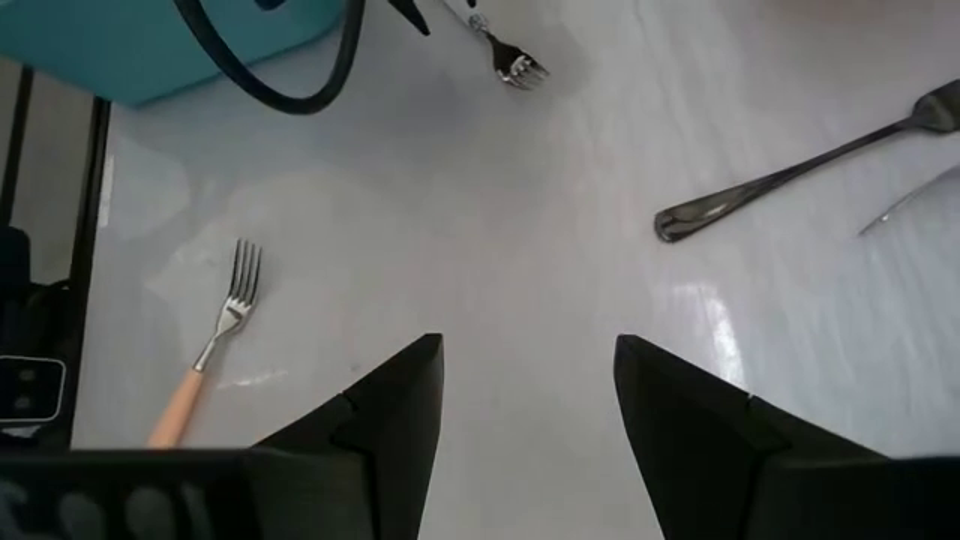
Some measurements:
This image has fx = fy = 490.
Operator: The dark fork at (681,219), left of the hand or right of it? Tell me briefly.
Robot: Confirmed: right.
Operator: how far ahead along the gripper direction is the dark fork at (681,219)
Tell me briefly.
Robot: 0.163 m from the fingertips.
